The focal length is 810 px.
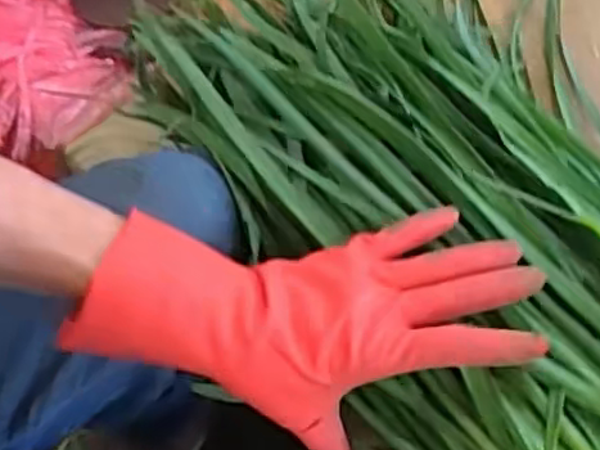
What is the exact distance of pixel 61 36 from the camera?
0.730m

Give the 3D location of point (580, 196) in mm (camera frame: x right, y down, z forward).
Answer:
(156, -16, 436)

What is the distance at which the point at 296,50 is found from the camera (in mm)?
522

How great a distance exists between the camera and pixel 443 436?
390mm

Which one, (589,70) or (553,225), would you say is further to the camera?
(589,70)

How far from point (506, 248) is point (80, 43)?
46.6 cm

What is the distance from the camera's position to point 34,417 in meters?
0.453

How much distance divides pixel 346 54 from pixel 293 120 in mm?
67

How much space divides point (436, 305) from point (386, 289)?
2.6cm

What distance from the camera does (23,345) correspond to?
0.442m

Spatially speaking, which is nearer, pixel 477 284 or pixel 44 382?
pixel 477 284

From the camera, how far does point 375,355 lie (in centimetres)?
37.4

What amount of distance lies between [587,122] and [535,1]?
0.111 meters

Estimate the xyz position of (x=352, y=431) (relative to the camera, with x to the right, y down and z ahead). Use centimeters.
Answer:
(2.9, 11.2, 43.3)

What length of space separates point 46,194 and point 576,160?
0.946ft

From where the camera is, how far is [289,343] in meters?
0.371

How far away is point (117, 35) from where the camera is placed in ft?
2.360

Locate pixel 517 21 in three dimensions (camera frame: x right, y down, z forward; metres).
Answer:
(0.155, -0.146, 0.568)

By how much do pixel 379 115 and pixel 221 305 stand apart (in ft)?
0.515

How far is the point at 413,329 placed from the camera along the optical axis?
0.377 metres

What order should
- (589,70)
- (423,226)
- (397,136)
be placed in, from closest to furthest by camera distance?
(423,226), (397,136), (589,70)

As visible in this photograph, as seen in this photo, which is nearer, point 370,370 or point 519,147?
point 370,370

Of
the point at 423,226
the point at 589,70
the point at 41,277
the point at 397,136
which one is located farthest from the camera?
the point at 589,70
